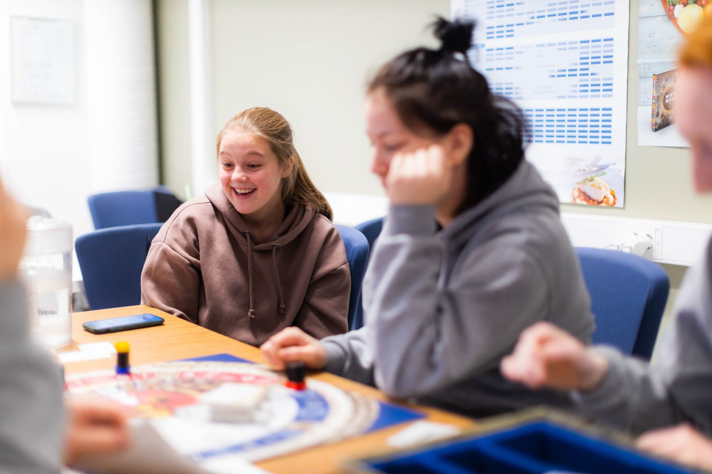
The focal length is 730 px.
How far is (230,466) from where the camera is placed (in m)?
0.88

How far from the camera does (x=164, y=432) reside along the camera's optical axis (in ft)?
3.28

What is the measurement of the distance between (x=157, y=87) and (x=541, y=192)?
13.1ft

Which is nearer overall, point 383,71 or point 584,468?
point 584,468

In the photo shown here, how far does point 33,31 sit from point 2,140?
697 millimetres

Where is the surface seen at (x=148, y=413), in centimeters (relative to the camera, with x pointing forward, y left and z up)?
(108, 31, -26)

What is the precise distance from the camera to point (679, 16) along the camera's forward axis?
2371 mm

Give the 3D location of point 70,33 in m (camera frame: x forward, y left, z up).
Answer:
(4.59, 1.81, 1.29)

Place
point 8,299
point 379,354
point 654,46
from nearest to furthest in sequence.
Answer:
point 8,299 < point 379,354 < point 654,46

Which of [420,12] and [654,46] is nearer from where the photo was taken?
[654,46]

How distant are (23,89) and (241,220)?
3104mm

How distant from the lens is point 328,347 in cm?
131

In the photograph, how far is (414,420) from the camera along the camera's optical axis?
3.40ft

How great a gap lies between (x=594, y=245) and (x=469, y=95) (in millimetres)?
1689

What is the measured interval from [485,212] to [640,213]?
5.48ft

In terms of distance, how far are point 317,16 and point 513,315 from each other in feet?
9.75

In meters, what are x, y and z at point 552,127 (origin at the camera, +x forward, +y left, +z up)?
(2.81, -0.76, 0.42)

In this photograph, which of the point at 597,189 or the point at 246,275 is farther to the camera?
the point at 597,189

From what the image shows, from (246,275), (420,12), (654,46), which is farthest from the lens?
(420,12)

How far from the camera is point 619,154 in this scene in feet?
8.57

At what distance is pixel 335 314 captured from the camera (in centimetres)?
195

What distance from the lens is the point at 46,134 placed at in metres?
4.56

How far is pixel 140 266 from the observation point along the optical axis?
7.69 feet
